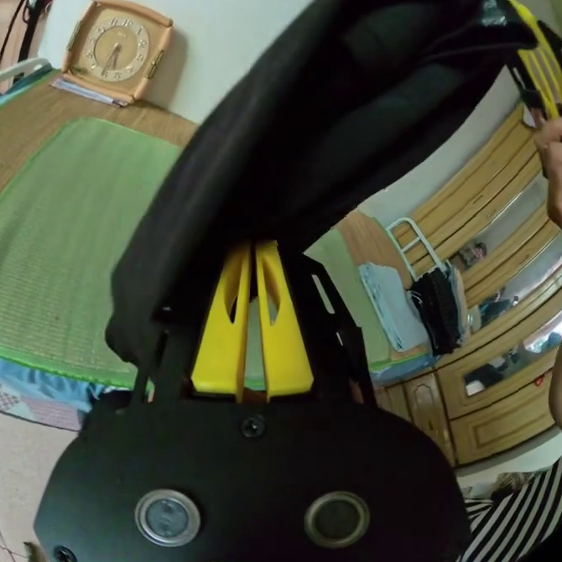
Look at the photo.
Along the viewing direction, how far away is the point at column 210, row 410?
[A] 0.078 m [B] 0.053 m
B
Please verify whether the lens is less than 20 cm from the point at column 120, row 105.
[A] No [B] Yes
A
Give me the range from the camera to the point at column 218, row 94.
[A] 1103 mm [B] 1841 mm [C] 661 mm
C
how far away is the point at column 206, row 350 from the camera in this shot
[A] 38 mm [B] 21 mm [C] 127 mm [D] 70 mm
D
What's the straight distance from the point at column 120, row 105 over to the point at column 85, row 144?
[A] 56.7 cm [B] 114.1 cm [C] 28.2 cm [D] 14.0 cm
C
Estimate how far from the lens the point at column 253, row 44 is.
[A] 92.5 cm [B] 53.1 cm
B
